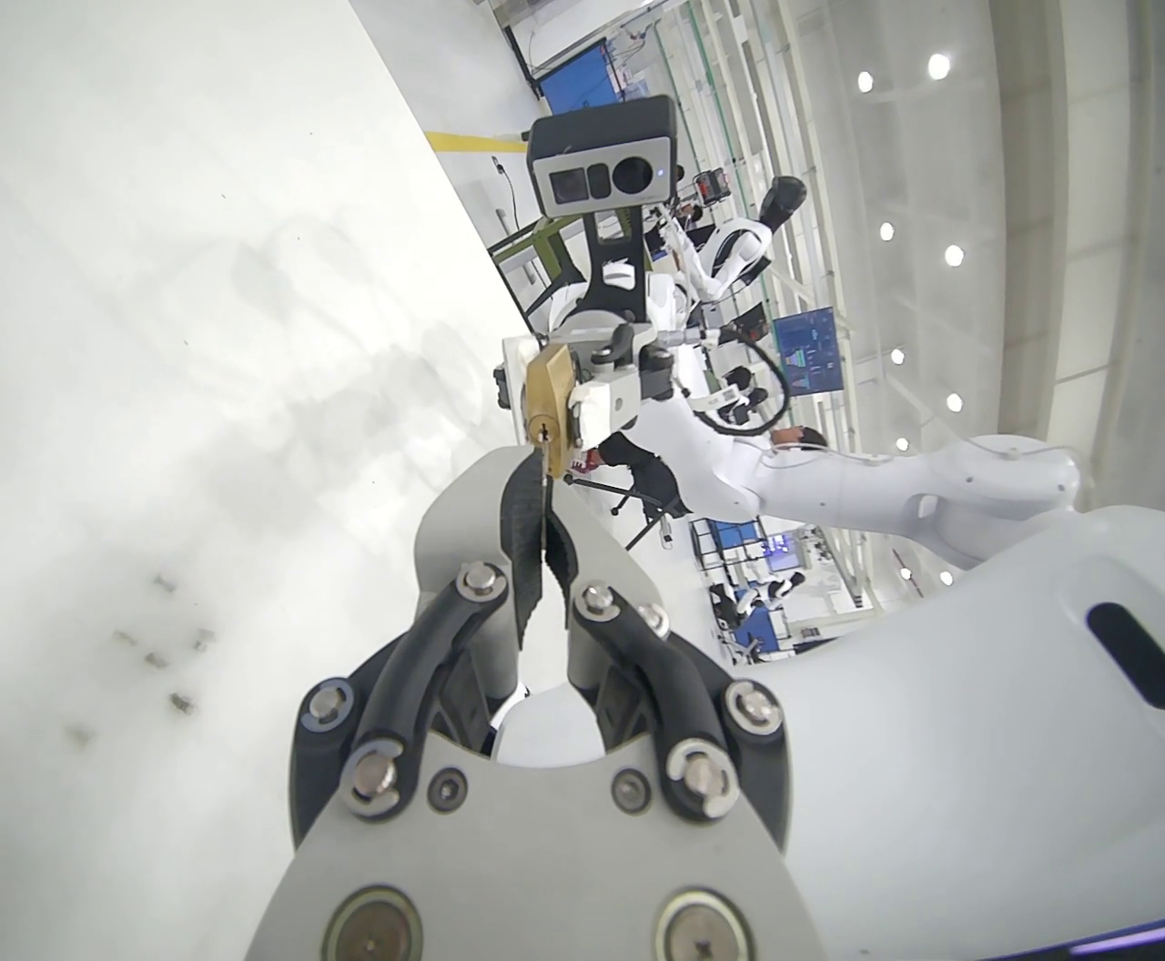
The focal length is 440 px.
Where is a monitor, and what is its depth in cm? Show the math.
Pixel: (805, 353)
Edges: (801, 313), (815, 393)
Apparent size = √((815 − 801)² + (393 − 313)²) = 81 px
True size ≈ 96.6 cm
Distance from the camera = focal length × true size ÷ apparent size = 440 × 96.6 ÷ 81 = 524.7 cm
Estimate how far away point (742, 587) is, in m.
5.423
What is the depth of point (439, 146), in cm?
213.3
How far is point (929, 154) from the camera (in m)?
3.488
